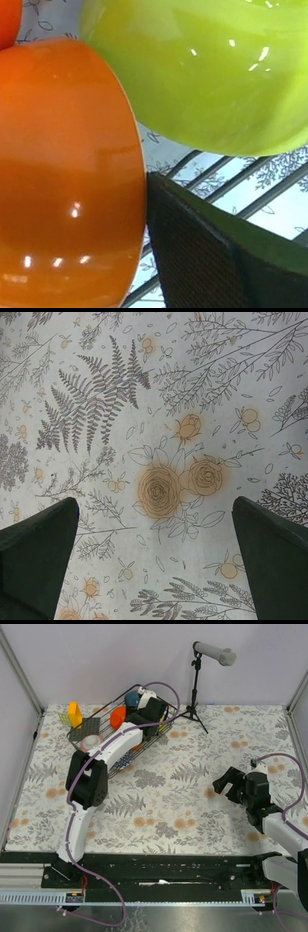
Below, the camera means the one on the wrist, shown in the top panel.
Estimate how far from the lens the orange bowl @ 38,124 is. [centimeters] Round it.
Approximately 13 centimeters.

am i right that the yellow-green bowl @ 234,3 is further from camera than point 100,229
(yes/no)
Yes.

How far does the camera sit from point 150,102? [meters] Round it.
Approximately 0.17 meters.

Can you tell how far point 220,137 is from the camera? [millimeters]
Approximately 170 millimeters.

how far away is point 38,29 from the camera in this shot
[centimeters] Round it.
Approximately 26 centimeters.

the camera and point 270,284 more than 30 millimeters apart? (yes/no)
Yes.

